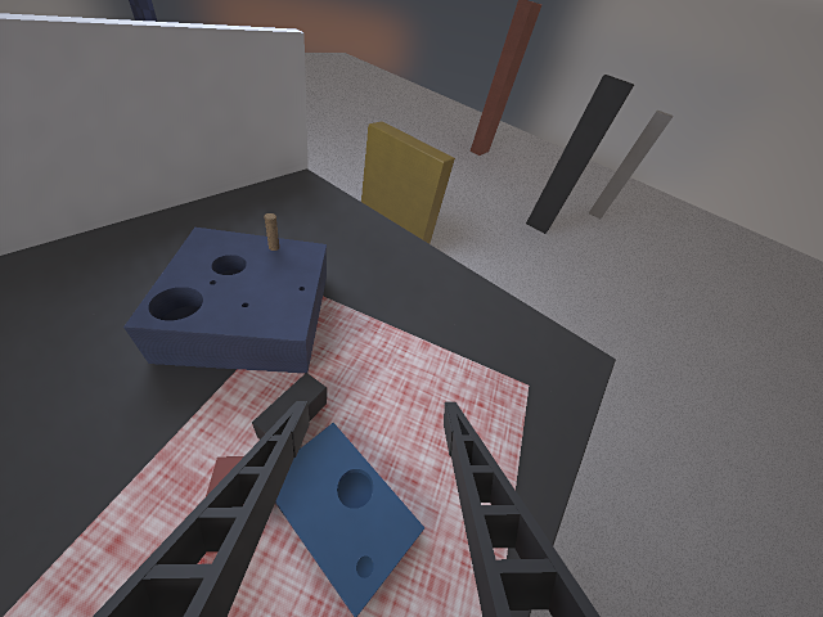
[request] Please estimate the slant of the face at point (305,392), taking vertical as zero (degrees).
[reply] 90 deg
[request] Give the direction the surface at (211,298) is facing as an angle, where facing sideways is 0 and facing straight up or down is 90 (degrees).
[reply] 90 deg
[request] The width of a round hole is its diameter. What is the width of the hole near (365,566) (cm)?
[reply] 1.3 centimetres
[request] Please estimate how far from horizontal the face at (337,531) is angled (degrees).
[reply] 0 deg
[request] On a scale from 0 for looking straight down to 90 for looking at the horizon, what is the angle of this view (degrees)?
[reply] 44 deg
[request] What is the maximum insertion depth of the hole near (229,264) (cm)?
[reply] 2.3 centimetres
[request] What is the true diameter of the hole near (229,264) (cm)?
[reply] 3.5 centimetres
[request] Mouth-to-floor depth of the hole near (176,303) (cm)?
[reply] 3.0 centimetres
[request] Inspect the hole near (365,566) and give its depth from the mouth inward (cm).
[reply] 0.3 centimetres
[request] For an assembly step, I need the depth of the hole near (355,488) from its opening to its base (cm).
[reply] 1.0 centimetres
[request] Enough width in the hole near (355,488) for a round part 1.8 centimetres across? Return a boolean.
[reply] True
